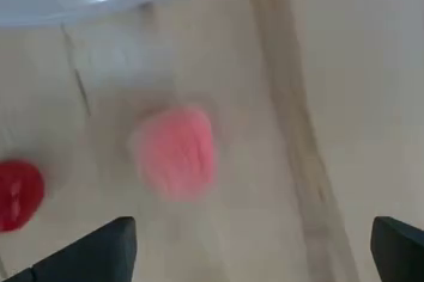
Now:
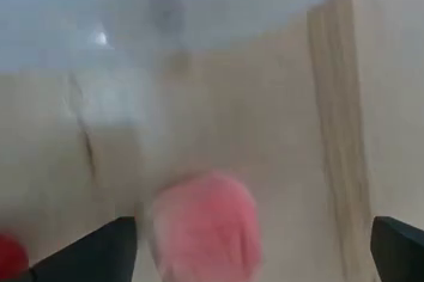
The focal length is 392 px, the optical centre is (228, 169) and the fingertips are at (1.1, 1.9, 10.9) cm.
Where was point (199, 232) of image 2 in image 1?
[168, 148]
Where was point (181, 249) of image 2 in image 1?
[154, 160]
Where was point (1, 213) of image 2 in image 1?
[20, 147]
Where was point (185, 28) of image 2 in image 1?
out of view
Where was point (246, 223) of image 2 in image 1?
[202, 140]
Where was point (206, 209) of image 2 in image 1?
[174, 132]
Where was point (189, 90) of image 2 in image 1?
[159, 37]
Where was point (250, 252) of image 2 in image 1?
[205, 161]
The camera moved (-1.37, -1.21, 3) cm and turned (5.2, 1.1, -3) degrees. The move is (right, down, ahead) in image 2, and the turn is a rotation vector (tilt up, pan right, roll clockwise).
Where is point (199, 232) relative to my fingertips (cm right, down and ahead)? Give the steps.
In image 1: (168, 148)
Lens distortion: small
Without the rotation = (168, 148) rotated by (-5.2, -1.1, 3) degrees = (161, 180)
Shift in y = 180 − 232 = -52 px
Pixels from centre = 180 − 169 = 11 px
Depth = (focal length × move down − pixels from centre × move ahead) / shift = (392 × (-1.21) − 11 × 3) / (-52) = (-474.32 − 33) / (-52) = -507.32 / (-52) = 9.8 cm
Right of the camera = (x − centre x) × depth / focal length = (199 − 228) × 9.8 / 392 = -0.7 cm
Down from the camera = (y − centre y) × depth / focal length = (232 − 169) × 9.8 / 392 = 1.6 cm
From the fingertips = (right, down, depth) − fingertips = (-0.7, 1.6, 9.8) − (1.1, 1.9, 10.9) = (-1.8, -0.3, -1.1) cm
Between the fingers? yes
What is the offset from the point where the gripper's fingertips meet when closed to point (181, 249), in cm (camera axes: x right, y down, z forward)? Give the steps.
In image 1: (154, 160)
Lens distortion: small
Without the rotation = (154, 160) rotated by (-5.2, -1.1, 3) degrees = (146, 192)
Shift in y = 192 − 249 = -57 px
Pixels from centre = 192 − 169 = 23 px
Depth = (focal length × move down − pixels from centre × move ahead) / shift = (392 × (-1.21) − 23 × 3) / (-57) = (-474.32 − 69) / (-57) = -543.32 / (-57) = 9.5 cm
Right of the camera = (x − centre x) × depth / focal length = (181 − 228) × 9.5 / 392 = -1.1 cm
Down from the camera = (y − centre y) × depth / focal length = (249 − 169) × 9.5 / 392 = 1.9 cm
From the fingertips = (right, down, depth) − fingertips = (-1.1, 1.9, 9.5) − (1.1, 1.9, 10.9) = (-2.2, 0.0, -1.4) cm
Between the fingers? maybe
